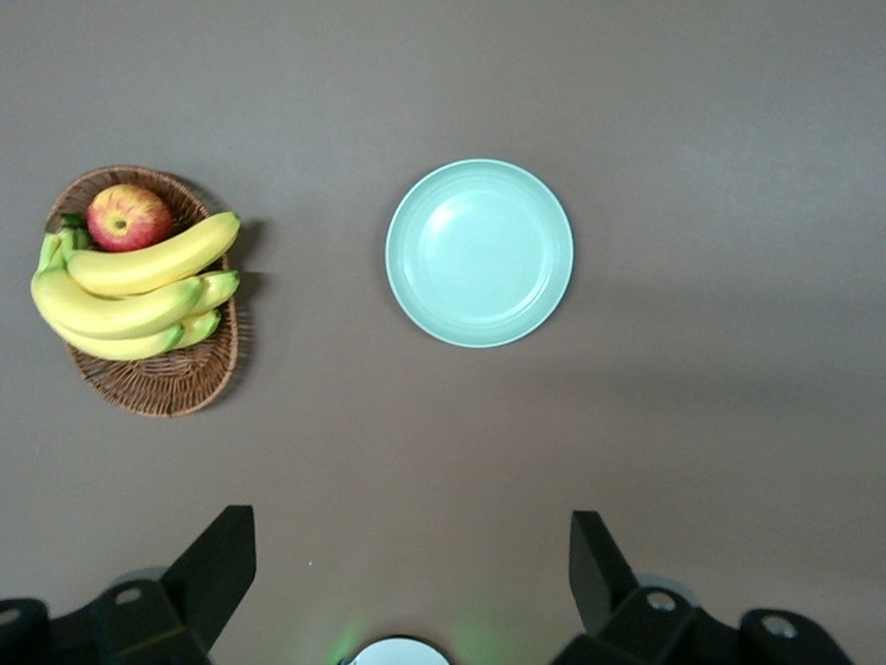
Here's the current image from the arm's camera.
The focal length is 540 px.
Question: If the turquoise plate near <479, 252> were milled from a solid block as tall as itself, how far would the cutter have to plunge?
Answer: 2 centimetres

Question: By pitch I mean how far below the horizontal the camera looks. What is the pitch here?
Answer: 77 deg

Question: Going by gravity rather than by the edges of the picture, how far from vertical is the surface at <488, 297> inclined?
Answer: 84 deg

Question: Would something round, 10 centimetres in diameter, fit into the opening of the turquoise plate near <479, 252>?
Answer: yes

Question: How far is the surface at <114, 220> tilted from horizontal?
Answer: 6 deg

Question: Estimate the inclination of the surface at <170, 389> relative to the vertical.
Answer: 61 deg

